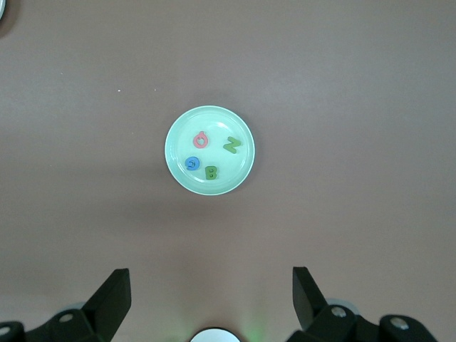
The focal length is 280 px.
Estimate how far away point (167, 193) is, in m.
0.65
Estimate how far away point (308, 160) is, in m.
0.63
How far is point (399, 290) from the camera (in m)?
0.67
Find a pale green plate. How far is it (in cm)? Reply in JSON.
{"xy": [211, 151], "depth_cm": 63.1}
